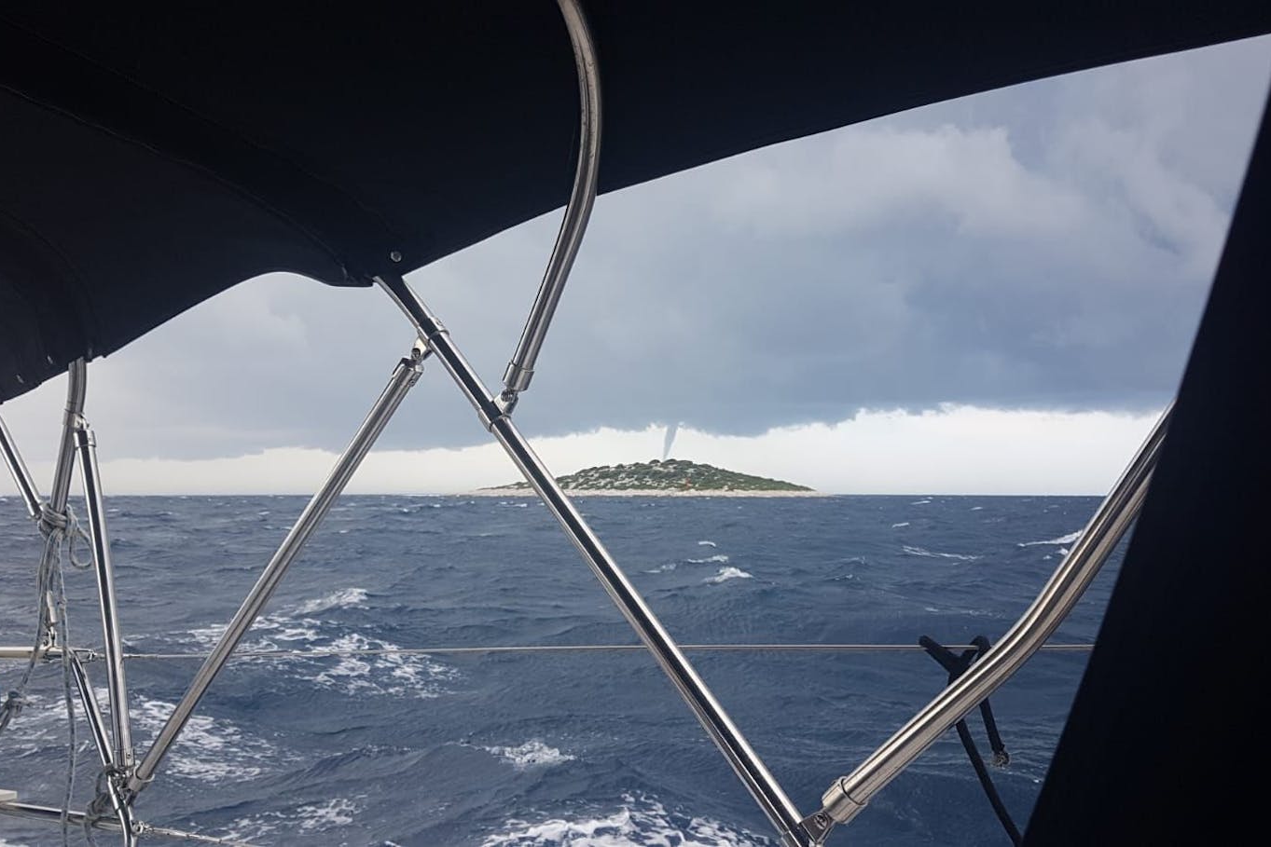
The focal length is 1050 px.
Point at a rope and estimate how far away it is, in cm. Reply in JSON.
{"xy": [461, 651], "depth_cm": 210.5}
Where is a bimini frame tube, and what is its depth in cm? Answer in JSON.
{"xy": [282, 559], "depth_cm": 153.7}
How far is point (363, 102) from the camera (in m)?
1.258
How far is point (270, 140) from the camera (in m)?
1.349
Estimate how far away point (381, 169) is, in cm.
134.8
